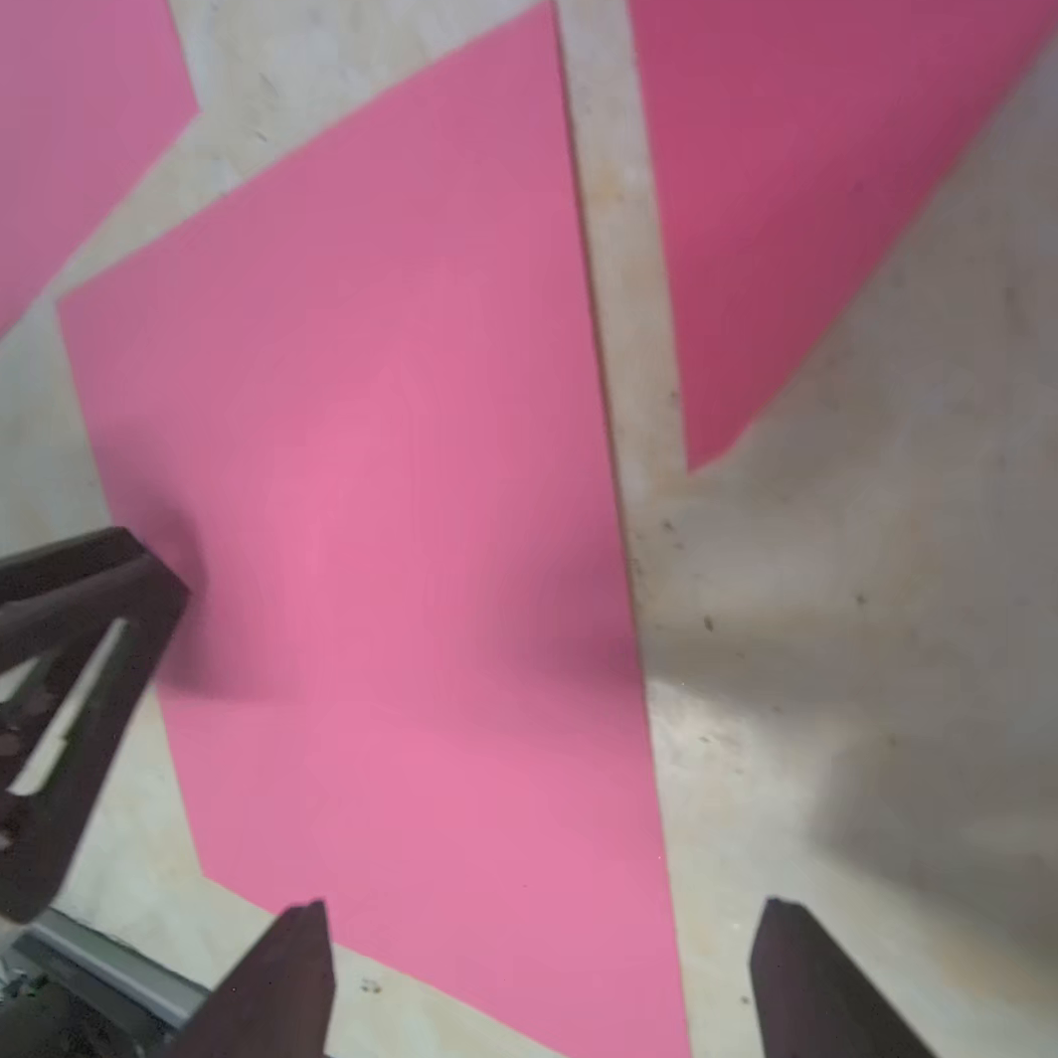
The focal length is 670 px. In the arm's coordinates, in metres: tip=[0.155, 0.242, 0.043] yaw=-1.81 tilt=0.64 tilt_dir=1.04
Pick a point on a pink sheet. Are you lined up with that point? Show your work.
Pink sheet: at (835, 32)
Spot straight below the gripper: (656, 794)
Error right in the picture ≈ 0.017 m
Error up in the picture ≈ 0.107 m
Picture right, in the arm's axes = (cos(yaw), sin(yaw)) = (cos(-1.81), sin(-1.81)) = (-0.237, -0.972)
Picture up, in the arm's axes = (-sin(yaw), cos(yaw)) = (0.972, -0.237)
Move = error right × picture right + error up × picture up = 0.017 × (-0.237, -0.972) + 0.107 × (0.972, -0.237) = (0.100, -0.042) m
Goal = tip + move = (0.155, 0.242) + (0.100, -0.042) = (0.255, 0.200) m
Length of the move = √(0.100² + (-0.042)²) = 0.108 m
Lined up (within 0.02 m)? 0.108 ≥ 0.02, so no
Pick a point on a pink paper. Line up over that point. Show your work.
Pink paper: at (332, 363)
Spot straight below the gripper: (656, 794)
Error right in the picture ≈ -0.078 m
Error up in the picture ≈ 0.067 m
Picture right, in the arm's axes = (cos(yaw), sin(yaw)) = (cos(-1.81), sin(-1.81)) = (-0.237, -0.972)
Picture up, in the arm's axes = (-sin(yaw), cos(yaw)) = (0.972, -0.237)
Move = error right × picture right + error up × picture up = -0.078 × (-0.237, -0.972) + 0.067 × (0.972, -0.237) = (0.084, 0.060) m
Goal = tip + move = (0.155, 0.242) + (0.084, 0.060) = (0.239, 0.302) m
Length of the move = √(0.084² + 0.060²) = 0.103 m
Lined up before moving (within 0.02 m)? 0.103 ≥ 0.02, so no
